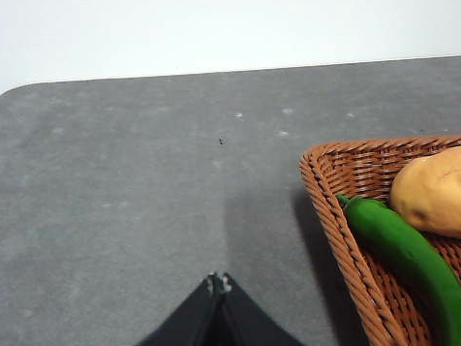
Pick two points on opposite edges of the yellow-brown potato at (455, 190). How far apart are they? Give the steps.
Physical size ≈ 6.4 cm
Opposite edges: (455, 147), (455, 236)
Apparent size = 236 − 147 = 89 px
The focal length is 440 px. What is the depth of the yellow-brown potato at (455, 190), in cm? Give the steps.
Depth = focal length × physical size ÷ apparent size = 440 × 6.4 ÷ 89 = 31.6 cm
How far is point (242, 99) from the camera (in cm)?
64.5
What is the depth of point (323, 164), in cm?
35.2
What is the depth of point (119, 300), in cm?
31.0
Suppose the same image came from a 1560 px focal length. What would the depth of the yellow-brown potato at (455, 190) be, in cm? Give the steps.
Depth = focal length × physical size ÷ apparent size = 1560 × 6.4 ÷ 89 = 112.2 cm
